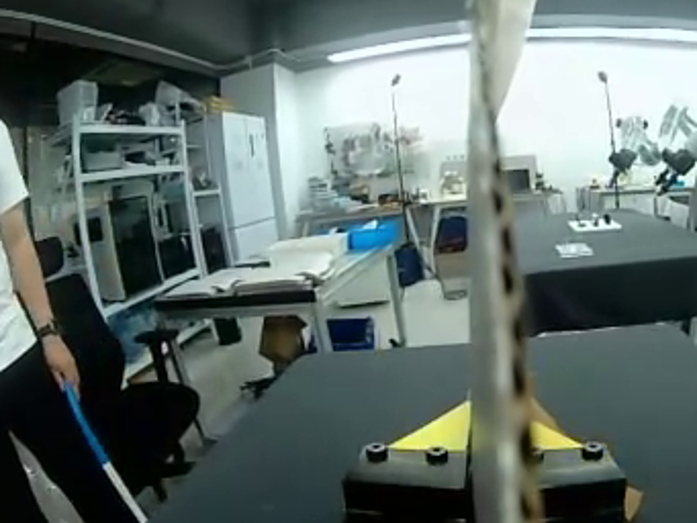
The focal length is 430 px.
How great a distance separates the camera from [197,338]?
3563 millimetres

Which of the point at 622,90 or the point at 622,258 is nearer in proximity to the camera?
the point at 622,258

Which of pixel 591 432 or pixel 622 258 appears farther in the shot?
pixel 622 258

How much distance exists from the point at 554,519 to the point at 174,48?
4531 millimetres

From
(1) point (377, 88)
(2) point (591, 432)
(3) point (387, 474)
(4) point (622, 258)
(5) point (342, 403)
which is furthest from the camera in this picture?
(1) point (377, 88)

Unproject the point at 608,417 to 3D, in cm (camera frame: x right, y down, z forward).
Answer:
(28.9, 18.9, 41.0)

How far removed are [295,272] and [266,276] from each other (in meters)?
0.12

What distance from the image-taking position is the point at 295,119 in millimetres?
4840

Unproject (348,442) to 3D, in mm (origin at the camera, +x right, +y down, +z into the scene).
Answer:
(-11, 220, 500)

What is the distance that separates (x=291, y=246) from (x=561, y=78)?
12.302 ft

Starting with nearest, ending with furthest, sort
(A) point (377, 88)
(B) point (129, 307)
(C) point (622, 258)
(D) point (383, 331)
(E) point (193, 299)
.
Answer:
(C) point (622, 258)
(E) point (193, 299)
(B) point (129, 307)
(D) point (383, 331)
(A) point (377, 88)

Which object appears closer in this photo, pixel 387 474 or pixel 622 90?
pixel 387 474

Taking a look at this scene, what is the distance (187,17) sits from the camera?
10.731 ft

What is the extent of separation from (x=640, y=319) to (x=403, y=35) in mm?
4021

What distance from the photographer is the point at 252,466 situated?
1.578 ft

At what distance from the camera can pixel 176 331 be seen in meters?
1.59

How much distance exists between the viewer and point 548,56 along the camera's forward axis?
395.3cm

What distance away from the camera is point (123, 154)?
2841 millimetres

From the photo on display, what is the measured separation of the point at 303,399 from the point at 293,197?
426.8 centimetres

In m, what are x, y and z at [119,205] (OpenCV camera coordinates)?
(-1.585, -0.352, 2.606)

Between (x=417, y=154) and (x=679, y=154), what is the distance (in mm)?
3709

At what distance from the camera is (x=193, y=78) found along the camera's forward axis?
4.22 metres

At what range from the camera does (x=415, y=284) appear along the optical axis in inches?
162.64
